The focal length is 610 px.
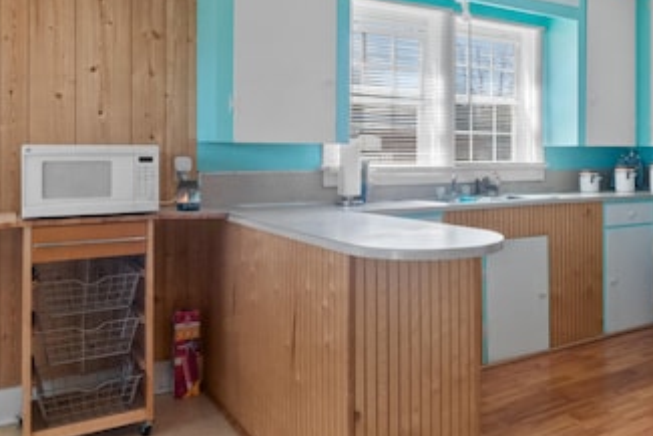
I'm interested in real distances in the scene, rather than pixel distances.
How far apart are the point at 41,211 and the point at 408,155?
2201 millimetres

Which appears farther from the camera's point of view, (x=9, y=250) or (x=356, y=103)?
(x=356, y=103)

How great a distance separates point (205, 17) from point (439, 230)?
177 centimetres

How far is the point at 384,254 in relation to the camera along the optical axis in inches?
66.1

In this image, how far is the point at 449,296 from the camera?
6.75ft

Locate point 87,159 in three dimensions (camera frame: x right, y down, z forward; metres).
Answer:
(-0.96, -0.25, 2.59)

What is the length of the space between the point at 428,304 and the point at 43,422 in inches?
70.4

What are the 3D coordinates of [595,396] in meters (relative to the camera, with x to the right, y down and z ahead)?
(1.34, 0.88, 3.01)

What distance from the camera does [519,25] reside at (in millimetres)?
4232

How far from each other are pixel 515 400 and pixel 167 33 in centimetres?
254

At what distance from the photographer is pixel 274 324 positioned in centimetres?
242

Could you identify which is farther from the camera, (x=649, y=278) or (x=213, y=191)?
(x=649, y=278)

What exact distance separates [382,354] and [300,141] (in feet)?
4.99

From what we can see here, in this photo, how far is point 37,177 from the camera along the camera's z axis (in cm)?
252

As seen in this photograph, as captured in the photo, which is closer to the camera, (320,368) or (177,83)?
(320,368)

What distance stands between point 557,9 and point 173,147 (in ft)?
9.07

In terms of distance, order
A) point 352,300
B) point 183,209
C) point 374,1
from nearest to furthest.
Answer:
point 352,300 → point 183,209 → point 374,1

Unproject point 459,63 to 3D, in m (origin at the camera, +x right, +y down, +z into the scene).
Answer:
(0.92, -1.07, 4.07)

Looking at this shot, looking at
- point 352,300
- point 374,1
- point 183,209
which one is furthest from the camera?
point 374,1

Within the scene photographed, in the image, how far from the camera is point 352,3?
3.63 m

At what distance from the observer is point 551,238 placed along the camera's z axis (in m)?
3.63

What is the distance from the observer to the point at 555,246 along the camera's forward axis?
365cm

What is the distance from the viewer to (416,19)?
3835 millimetres
